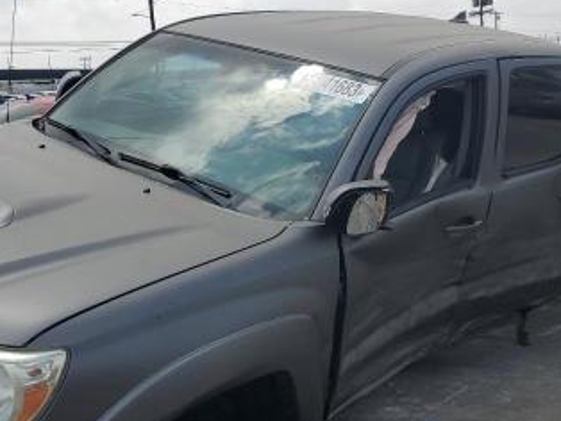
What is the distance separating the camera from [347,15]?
442 centimetres

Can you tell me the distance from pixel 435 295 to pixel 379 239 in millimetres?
574

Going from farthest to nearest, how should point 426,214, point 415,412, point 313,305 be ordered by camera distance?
point 415,412 → point 426,214 → point 313,305

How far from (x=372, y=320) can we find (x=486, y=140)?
1107 mm

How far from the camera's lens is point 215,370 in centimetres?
247

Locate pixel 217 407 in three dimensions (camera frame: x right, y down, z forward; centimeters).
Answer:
(-20, 62, 284)

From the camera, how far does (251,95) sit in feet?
11.5

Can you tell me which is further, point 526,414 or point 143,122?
point 526,414

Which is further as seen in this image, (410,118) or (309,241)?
(410,118)

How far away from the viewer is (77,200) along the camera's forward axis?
2.87 metres

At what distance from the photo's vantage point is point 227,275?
257 cm

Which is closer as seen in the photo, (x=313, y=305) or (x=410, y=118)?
(x=313, y=305)

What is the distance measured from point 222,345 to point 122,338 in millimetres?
331

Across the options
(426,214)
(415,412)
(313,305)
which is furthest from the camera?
(415,412)

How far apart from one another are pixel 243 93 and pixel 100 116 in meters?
0.65

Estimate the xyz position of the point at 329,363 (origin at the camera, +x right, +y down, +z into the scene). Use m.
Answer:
(0.16, 0.51, 3.01)

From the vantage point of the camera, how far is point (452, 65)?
373 centimetres

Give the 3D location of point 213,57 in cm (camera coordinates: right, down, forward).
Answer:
(-29, -65, 382)

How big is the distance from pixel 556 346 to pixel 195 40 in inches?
109

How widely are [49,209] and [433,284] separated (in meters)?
1.59

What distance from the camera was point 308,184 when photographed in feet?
10.0

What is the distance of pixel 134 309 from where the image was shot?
91.3 inches

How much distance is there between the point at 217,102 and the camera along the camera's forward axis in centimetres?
351
